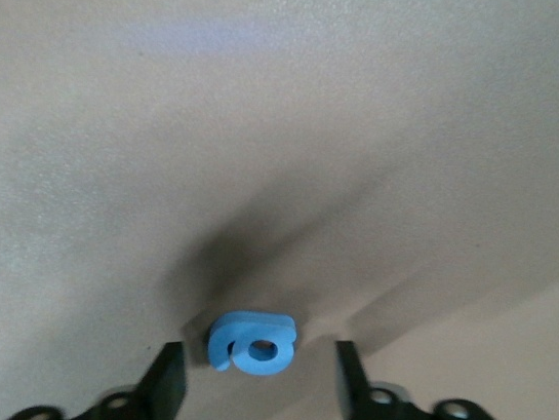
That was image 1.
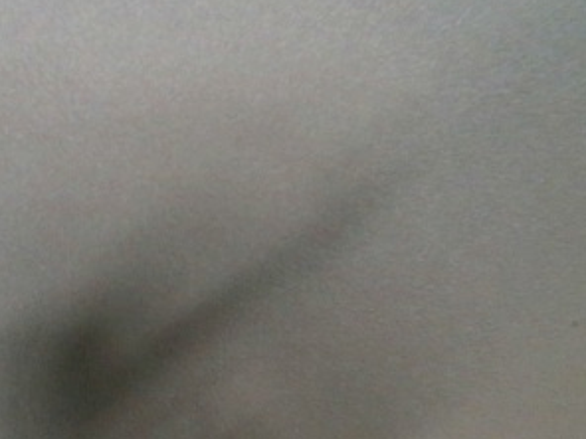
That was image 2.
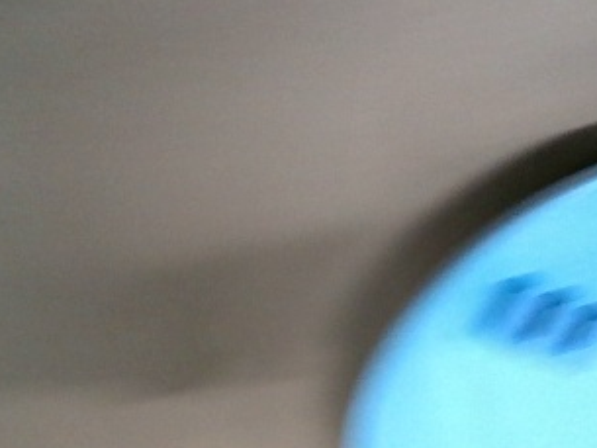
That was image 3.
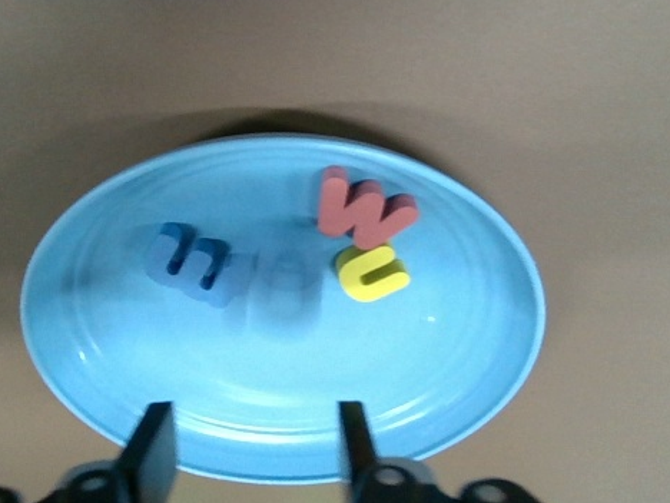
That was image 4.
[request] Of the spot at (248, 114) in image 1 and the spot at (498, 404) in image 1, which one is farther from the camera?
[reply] spot at (498, 404) in image 1
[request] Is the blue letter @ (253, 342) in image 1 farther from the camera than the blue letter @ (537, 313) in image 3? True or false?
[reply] False
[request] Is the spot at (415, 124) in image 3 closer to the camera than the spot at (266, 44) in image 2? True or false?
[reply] False
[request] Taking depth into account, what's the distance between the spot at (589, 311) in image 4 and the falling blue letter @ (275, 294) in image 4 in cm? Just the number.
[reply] 13.3
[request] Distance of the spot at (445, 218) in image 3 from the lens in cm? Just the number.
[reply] 20.7
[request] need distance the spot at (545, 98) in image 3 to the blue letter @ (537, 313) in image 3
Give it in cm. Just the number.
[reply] 6.4
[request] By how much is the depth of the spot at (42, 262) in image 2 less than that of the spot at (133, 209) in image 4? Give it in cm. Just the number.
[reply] 5.2
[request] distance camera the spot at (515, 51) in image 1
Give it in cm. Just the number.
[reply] 12.9
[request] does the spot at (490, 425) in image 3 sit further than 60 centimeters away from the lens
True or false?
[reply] False
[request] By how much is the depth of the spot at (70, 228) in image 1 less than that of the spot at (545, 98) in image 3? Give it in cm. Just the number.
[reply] 4.8
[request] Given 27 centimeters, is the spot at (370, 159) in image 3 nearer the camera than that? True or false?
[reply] True
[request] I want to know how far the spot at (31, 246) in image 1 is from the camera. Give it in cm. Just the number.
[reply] 14.3
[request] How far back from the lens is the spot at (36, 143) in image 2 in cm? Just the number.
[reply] 12.9
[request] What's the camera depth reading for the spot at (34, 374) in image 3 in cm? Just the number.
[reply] 22.9
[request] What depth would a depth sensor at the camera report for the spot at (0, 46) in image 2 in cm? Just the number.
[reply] 12.4
